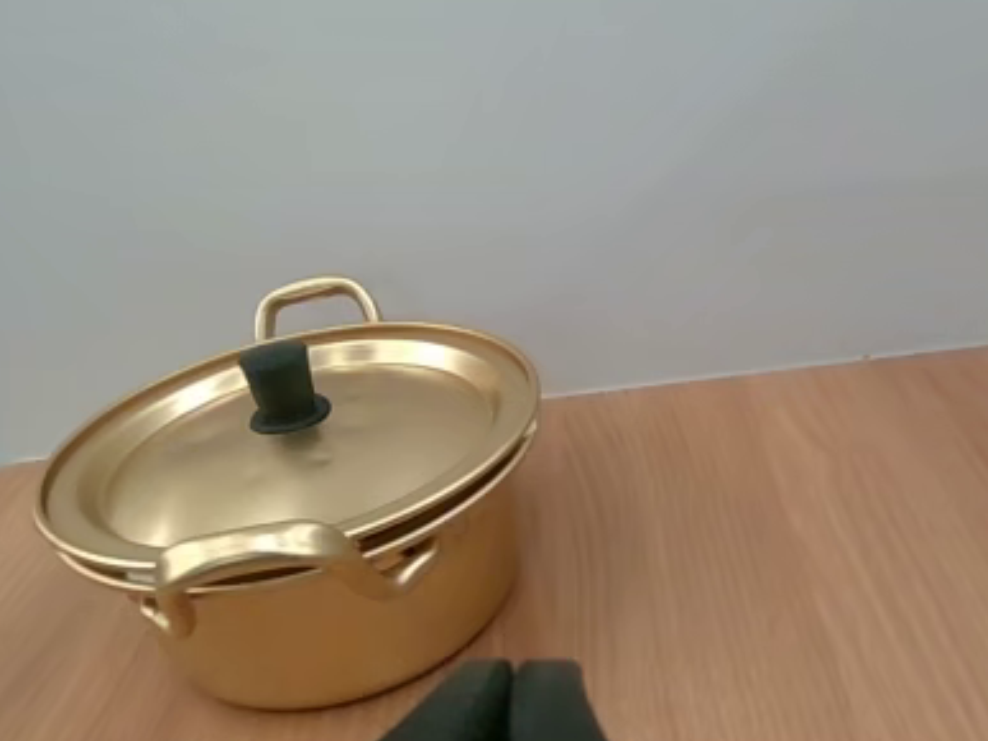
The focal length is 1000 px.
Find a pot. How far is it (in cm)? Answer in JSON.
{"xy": [315, 591], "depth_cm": 28.9}
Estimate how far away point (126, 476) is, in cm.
33.5
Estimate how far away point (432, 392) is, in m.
0.364
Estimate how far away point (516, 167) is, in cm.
44.7
